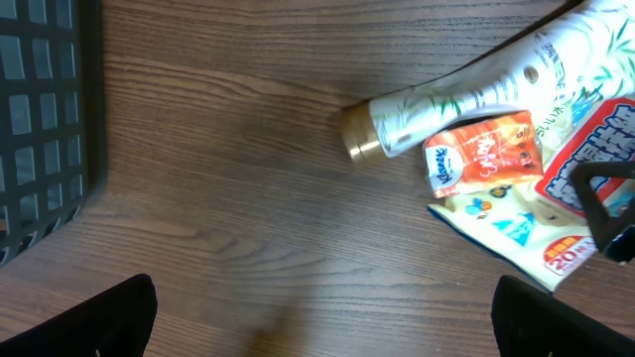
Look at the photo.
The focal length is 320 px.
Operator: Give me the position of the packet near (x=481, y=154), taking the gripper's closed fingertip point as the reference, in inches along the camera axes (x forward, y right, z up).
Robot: (5.5, 4.7, 2.0)
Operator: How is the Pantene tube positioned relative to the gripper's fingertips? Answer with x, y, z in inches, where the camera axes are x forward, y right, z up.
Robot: (4.1, 6.1, 4.1)
